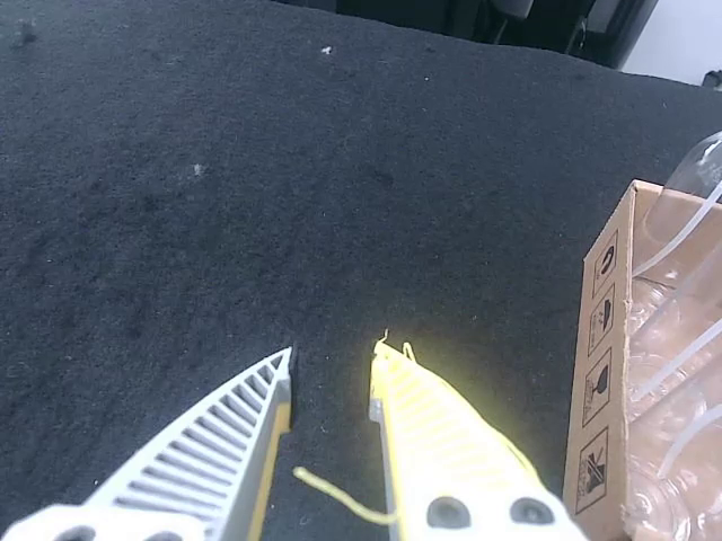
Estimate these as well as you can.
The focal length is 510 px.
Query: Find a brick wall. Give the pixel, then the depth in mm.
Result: I'd need a view that shows the brick wall, and this one doesn't.
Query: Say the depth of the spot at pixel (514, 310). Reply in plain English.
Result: 233 millimetres, roughly.
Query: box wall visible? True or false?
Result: true
